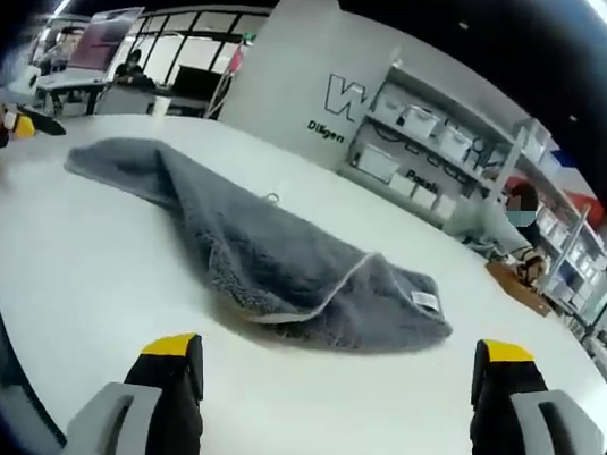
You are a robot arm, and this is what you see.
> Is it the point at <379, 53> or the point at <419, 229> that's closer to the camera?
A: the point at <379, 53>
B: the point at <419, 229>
B: the point at <419, 229>
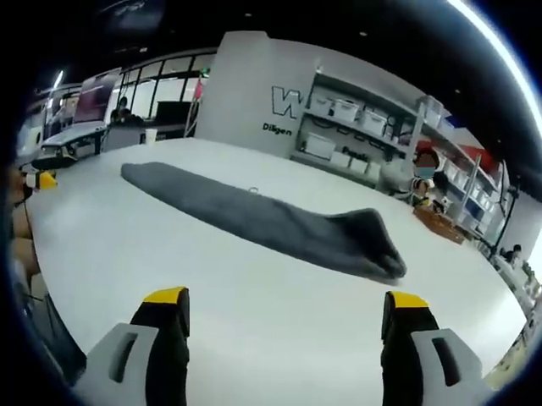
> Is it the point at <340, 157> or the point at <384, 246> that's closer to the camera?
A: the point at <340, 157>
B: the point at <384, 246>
B: the point at <384, 246>
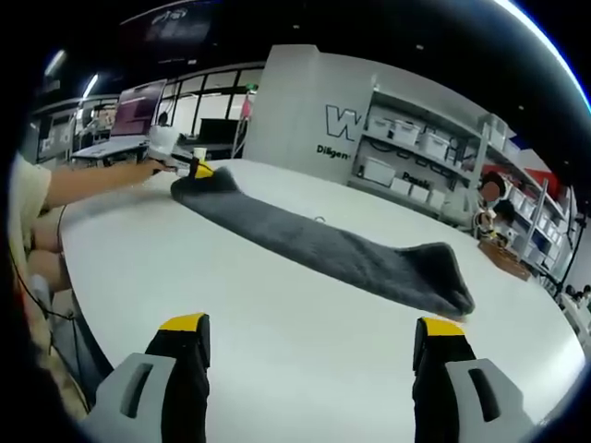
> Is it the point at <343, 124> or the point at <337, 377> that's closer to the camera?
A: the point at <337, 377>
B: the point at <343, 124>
A: the point at <337, 377>
